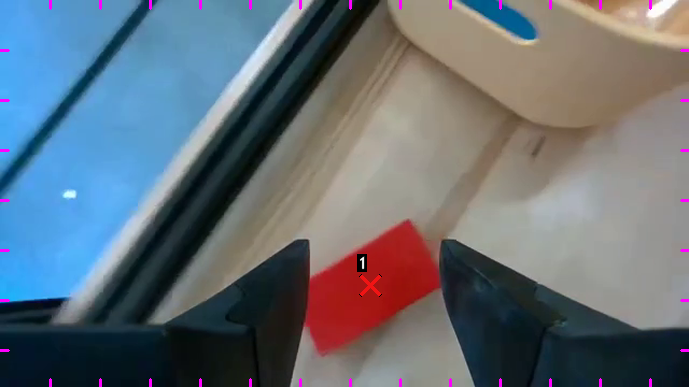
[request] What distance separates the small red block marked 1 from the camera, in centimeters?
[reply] 14.4
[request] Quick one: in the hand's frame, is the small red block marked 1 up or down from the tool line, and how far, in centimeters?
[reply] down by 2.8
